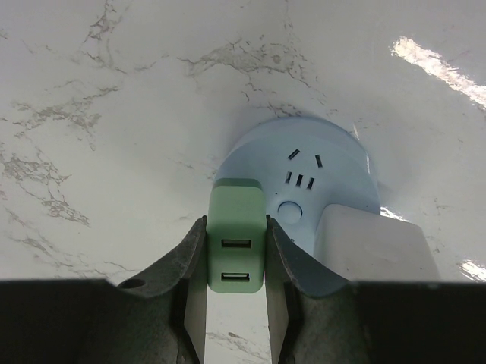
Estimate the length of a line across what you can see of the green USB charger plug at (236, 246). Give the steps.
True size ≈ 5.6 cm
Edge pixels: (236, 179), (236, 292)
Size in pixels = 292 - 179 = 113 px
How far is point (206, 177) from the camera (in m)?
0.218
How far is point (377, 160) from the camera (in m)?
0.178
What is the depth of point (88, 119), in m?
0.219
